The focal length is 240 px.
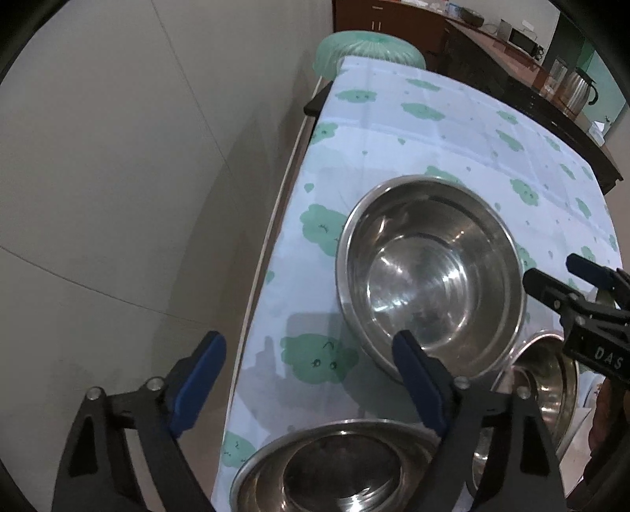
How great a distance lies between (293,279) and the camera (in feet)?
0.73

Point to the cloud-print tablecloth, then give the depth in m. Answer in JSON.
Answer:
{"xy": [433, 130], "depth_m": 0.276}

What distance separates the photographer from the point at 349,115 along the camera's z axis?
29.1 cm

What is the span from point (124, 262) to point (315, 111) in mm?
818

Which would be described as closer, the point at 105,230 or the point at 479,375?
the point at 479,375

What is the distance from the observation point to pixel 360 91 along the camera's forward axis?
31.1 cm

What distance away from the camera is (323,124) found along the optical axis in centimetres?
28.8

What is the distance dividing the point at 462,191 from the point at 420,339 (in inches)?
5.53

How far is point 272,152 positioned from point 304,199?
0.72 metres

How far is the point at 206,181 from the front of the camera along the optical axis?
1.584 feet

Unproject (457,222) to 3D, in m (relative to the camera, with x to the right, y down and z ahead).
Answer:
(0.143, -0.044, 0.196)

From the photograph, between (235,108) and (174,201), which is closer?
(174,201)

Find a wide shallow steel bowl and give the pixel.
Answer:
[338, 468]

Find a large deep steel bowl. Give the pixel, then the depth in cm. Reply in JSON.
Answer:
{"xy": [428, 271], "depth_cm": 21.6}

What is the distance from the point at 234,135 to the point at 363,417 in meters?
0.66

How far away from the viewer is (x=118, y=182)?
25.2cm

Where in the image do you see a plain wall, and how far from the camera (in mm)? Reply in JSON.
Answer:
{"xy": [117, 157], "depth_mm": 235}

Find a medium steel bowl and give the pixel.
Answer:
(551, 386)

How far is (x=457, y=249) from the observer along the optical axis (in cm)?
21.0

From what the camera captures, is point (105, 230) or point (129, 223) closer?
point (105, 230)

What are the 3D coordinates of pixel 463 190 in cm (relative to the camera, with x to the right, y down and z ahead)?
(14.1, -7.1, 17.7)

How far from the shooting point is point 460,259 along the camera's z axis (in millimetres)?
211
